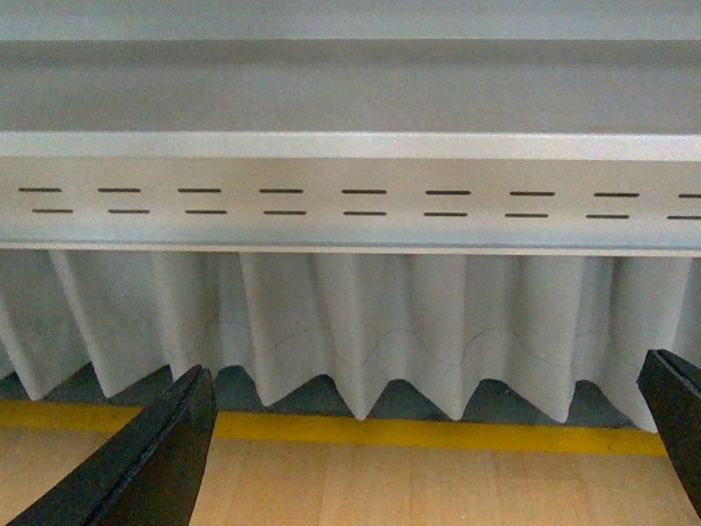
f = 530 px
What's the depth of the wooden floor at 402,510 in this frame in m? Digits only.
0.720
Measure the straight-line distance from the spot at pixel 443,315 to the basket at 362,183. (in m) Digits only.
Basket not visible
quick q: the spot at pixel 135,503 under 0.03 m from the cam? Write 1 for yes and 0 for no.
0
